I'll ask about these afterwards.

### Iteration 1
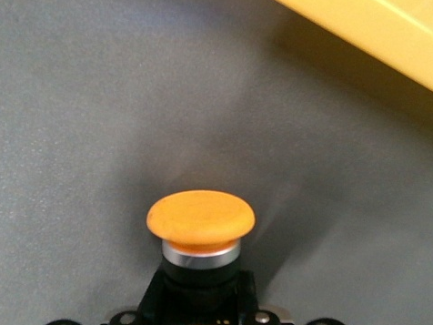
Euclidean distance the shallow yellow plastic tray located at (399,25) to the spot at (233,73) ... 0.057 m
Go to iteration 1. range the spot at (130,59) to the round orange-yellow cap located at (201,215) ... 0.062 m

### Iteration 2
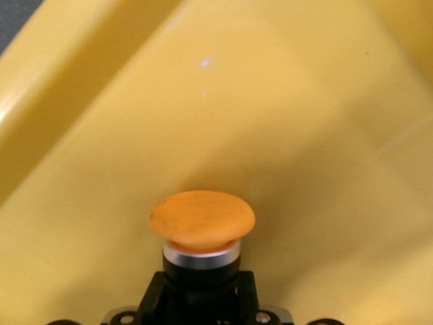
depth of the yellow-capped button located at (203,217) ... 0.126 m

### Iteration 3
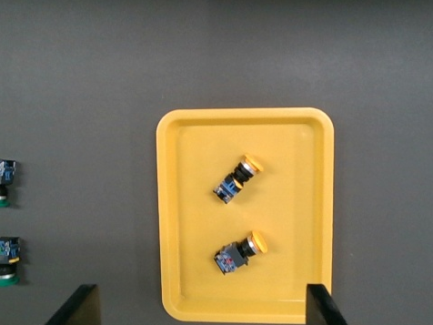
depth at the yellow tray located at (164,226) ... 0.546 m
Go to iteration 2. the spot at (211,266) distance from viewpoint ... 0.122 m
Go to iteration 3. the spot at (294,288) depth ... 0.565 m
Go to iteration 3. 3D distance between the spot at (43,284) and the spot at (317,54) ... 0.594 m
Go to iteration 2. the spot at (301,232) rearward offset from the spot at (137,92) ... 0.021 m
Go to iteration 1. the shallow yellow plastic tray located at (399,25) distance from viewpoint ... 0.104 m
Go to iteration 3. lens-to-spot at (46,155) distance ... 0.588 m
